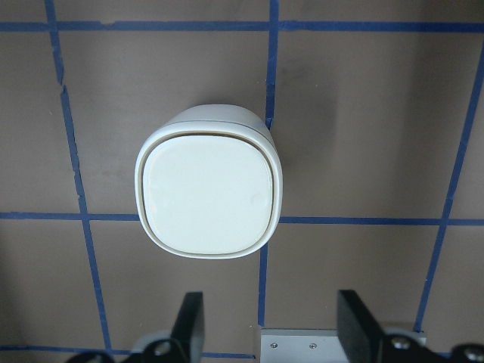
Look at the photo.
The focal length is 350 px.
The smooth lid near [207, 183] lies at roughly 11.8 in from the camera.
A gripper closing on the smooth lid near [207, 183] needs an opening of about 4.4 in.
